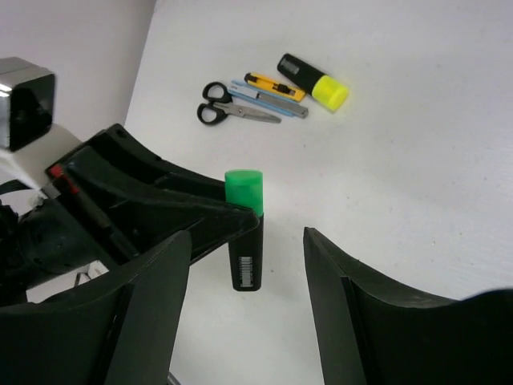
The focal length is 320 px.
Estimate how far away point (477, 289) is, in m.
0.24
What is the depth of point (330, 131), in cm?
33.7
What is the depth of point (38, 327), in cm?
4.7
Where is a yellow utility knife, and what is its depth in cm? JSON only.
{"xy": [257, 80], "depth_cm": 41.0}
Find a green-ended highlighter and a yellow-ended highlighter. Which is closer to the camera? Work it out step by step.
Green-ended highlighter: at (243, 184), depth ≈ 20.9 cm
Yellow-ended highlighter: at (321, 86), depth ≈ 33.3 cm
Compare the depths: 20.9 < 33.3
Closer to the camera: green-ended highlighter
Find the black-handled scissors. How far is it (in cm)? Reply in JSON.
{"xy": [221, 104], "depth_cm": 45.1}
